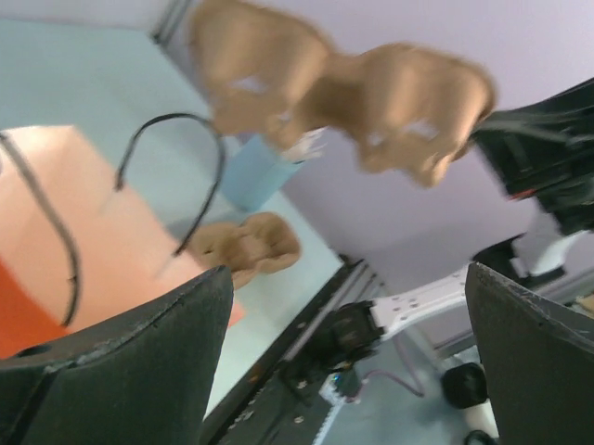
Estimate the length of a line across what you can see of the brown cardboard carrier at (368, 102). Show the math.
Real span ~ 17.0 cm
Endpoints: (195, 58), (470, 128)
Apparent span = sqrt((470 - 195)**2 + (128 - 58)**2) = 284 px
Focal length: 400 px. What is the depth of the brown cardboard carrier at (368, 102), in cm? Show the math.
Distance from the camera = focal length * real span / apparent span = 400 * 17.0 / 284 = 23.9 cm
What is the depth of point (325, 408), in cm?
66.4
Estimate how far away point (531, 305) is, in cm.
9.9
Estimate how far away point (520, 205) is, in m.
0.81
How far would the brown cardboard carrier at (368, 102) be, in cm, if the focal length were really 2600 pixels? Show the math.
Distance from the camera = focal length * real span / apparent span = 2600 * 17.0 / 284 = 155.6 cm
